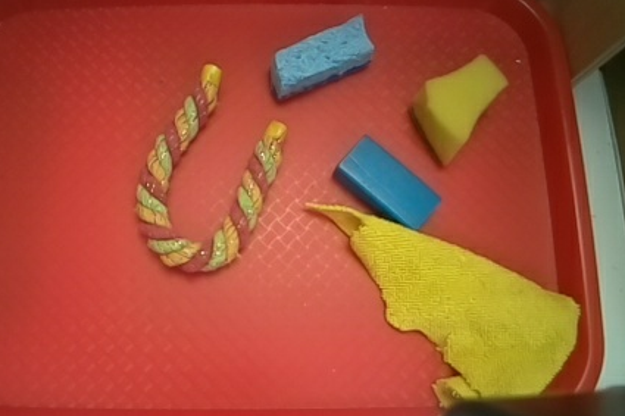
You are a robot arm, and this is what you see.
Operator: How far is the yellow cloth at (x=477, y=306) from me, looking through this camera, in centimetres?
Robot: Maybe 27.3 cm.
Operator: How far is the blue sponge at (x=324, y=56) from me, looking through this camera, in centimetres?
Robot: Maybe 29.0 cm.
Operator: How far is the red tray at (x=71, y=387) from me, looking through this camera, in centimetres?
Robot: Maybe 27.6 cm.
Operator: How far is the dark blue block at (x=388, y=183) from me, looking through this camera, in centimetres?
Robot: Maybe 28.2 cm.
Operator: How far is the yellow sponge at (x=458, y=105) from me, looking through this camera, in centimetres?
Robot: Maybe 27.9 cm.
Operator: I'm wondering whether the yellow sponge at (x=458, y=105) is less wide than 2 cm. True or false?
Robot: False.
